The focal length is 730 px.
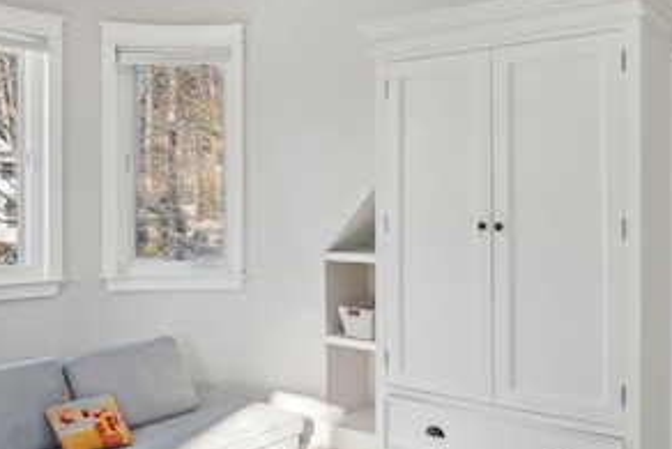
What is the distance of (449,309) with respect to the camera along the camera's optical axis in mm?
2502

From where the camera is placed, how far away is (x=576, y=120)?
2.17 m

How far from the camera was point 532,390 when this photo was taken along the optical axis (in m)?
2.31

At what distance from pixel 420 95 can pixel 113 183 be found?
6.38 ft

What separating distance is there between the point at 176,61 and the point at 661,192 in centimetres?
259

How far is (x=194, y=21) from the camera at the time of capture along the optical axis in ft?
12.8

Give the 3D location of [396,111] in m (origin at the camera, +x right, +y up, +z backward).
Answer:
(0.23, 0.41, -2.61)

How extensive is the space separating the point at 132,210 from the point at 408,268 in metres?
1.91

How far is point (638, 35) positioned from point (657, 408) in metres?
1.18

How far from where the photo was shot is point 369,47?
11.1 ft

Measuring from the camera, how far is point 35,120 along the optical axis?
3715mm

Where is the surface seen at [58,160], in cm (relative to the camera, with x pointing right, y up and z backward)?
(-131, 32, -372)

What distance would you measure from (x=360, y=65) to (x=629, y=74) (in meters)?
1.56

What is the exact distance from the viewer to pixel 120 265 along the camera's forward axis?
397 centimetres

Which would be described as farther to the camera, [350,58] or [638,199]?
[350,58]

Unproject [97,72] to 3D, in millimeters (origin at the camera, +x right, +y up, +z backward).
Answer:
(-1174, 769, -3822)

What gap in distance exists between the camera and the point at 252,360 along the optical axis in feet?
12.8

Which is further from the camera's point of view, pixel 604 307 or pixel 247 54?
pixel 247 54

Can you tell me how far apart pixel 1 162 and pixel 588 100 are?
2775 mm

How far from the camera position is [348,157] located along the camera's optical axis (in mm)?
3466

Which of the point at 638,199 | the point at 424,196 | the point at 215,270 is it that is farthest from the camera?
the point at 215,270

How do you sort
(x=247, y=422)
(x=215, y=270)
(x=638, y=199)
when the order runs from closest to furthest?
(x=638, y=199) < (x=247, y=422) < (x=215, y=270)

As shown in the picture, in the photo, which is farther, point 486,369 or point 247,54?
point 247,54
